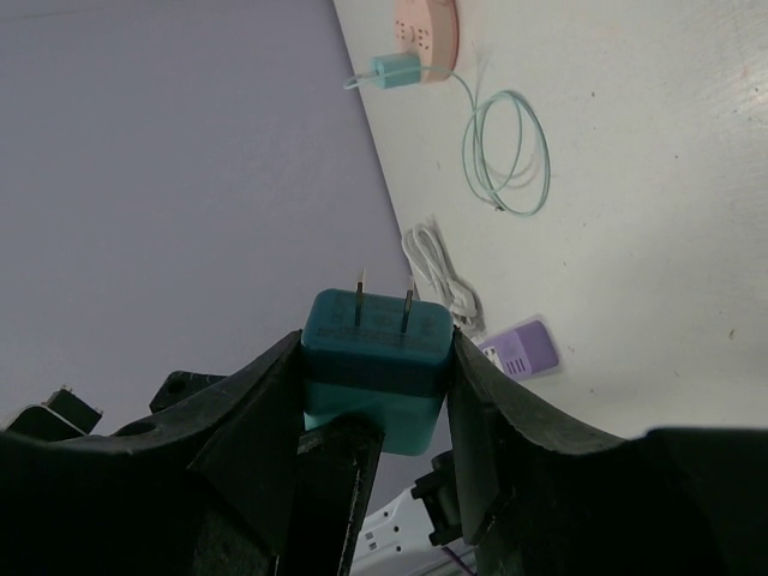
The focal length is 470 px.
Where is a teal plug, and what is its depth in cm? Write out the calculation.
Position in the image: (375, 351)
Opposite edges: (303, 358), (447, 378)
Size in the image = sqrt((447 - 303)**2 + (378 - 358)**2) = 145 px
Actual size ~ 3.8 cm
Depth = focal length * actual size / size in the image = 470 * 3.8 / 145 = 12.3 cm
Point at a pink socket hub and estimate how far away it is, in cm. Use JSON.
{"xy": [425, 23], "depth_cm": 46.0}
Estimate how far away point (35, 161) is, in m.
0.673
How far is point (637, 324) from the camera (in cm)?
34.8
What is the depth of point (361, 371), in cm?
12.5
